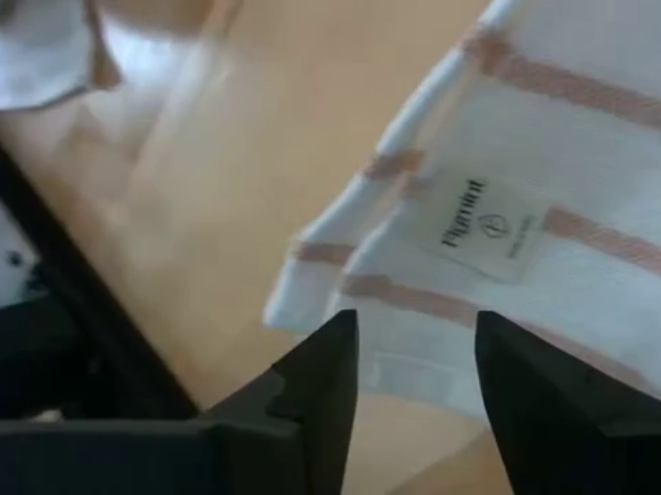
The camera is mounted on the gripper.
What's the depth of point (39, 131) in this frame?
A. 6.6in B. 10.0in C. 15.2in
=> B
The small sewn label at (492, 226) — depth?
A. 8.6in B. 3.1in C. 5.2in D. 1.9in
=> C
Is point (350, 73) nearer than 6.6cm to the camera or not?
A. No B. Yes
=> A
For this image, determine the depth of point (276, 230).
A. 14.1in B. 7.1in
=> B
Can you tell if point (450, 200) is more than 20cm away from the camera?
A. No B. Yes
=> A
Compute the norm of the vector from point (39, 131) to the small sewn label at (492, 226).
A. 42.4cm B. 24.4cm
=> B
